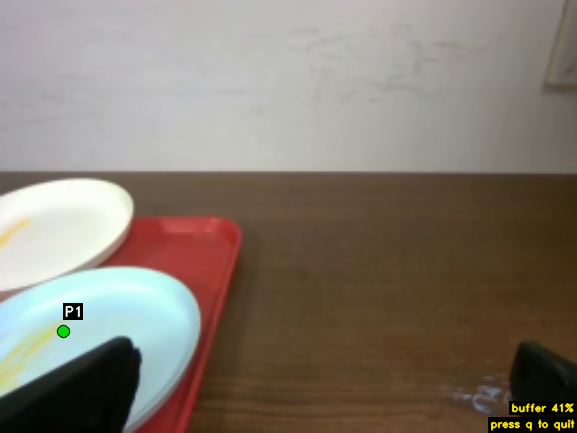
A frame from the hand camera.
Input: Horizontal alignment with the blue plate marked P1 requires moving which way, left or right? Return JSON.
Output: {"result": "left"}
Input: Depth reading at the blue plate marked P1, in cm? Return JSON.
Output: {"result_cm": 32.0}
